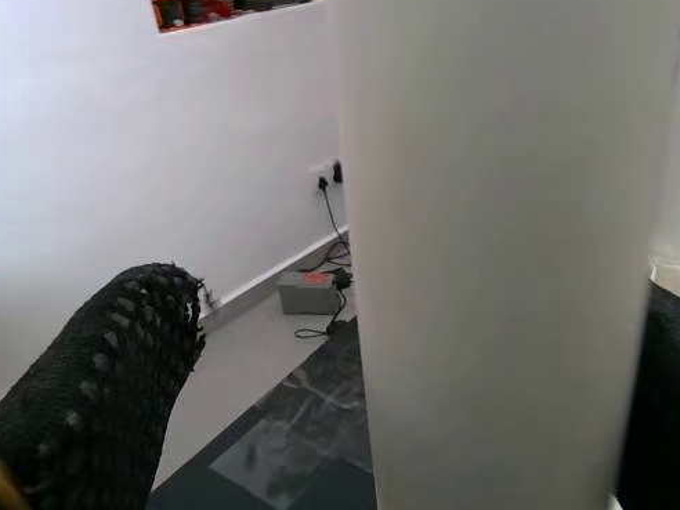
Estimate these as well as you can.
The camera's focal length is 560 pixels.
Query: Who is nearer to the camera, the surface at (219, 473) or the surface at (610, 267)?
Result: The surface at (610, 267).
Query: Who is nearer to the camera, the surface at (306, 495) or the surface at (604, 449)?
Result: The surface at (604, 449).
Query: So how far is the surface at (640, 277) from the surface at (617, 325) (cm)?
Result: Approximately 0.6 centimeters.
